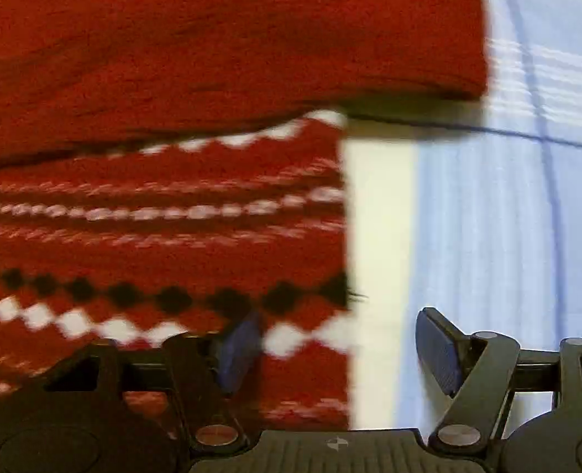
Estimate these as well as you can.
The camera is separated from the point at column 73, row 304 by 15.6 cm.
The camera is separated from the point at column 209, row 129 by 17.1 cm.
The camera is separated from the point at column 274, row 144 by 16.8 cm.
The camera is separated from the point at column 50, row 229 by 16.5 cm.
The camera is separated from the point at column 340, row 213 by 15.8 cm.
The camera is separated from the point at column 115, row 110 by 17.7 cm.
